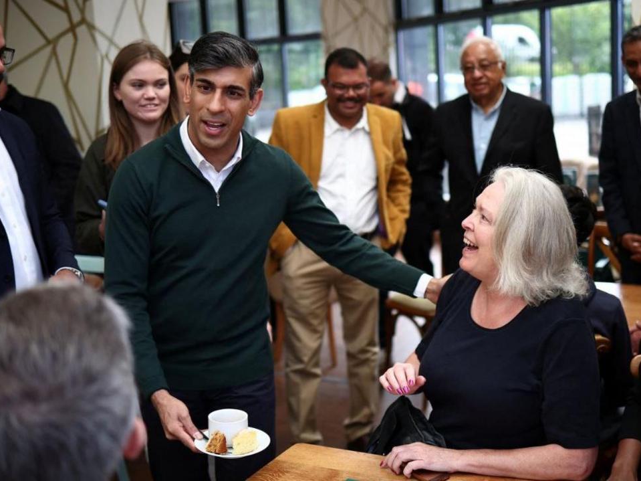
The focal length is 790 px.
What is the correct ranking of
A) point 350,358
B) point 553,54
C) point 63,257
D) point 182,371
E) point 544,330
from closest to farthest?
1. point 544,330
2. point 182,371
3. point 63,257
4. point 350,358
5. point 553,54

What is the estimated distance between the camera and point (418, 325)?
177 inches

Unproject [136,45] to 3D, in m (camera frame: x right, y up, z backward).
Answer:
(-0.72, 0.76, -3.11)

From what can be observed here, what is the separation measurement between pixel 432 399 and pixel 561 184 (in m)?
1.20

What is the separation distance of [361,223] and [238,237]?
1773mm

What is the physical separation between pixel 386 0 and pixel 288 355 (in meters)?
7.16

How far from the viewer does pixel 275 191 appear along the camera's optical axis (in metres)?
2.36

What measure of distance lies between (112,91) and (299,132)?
1092mm

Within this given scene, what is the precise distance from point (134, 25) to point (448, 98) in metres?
5.40

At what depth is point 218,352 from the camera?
2.26 meters

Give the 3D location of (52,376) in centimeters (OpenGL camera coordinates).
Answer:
(-31, -16, -93)

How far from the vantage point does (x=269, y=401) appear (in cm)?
239

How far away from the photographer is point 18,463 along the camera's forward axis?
0.92m

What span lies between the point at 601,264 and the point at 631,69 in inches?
48.1

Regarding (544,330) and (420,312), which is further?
(420,312)

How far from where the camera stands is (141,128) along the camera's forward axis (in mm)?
3139

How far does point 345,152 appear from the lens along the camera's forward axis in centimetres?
397

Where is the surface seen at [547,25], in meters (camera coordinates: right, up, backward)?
(2.56, 2.42, -8.77)

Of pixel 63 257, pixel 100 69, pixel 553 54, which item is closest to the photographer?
pixel 63 257

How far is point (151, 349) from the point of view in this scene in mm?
2119

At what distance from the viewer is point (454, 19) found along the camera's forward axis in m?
9.47

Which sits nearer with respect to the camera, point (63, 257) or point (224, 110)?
point (224, 110)

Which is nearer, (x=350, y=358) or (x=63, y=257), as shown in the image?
(x=63, y=257)
